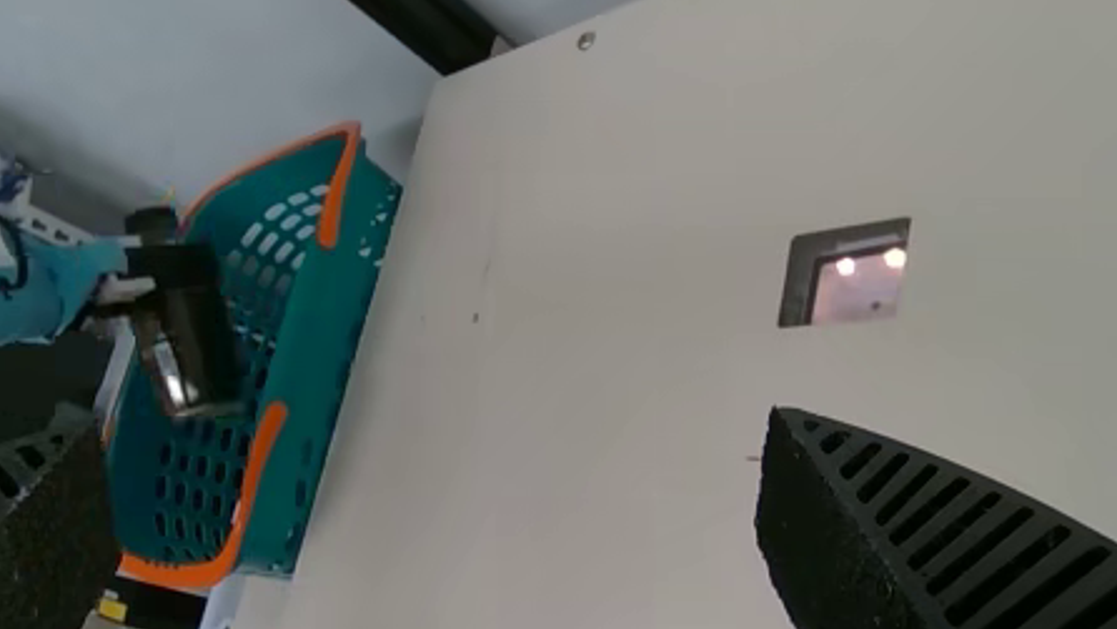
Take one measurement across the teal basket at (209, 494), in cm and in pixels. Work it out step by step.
True size ≈ 39.5 cm
Edge pixels: (177, 587), (304, 141)
Size in the image = sqrt((304 - 177)^2 + (587 - 141)^2) = 464 px
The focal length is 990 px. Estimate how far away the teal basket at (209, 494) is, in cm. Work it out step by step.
Distance from the camera = focal length * true size / size in the image = 990 * 39.5 / 464 = 84.3 cm
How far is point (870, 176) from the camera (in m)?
0.48
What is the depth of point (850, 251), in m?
0.48
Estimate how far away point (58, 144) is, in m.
1.25
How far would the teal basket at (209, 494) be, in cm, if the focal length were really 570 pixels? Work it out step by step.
Distance from the camera = focal length * true size / size in the image = 570 * 39.5 / 464 = 48.5 cm
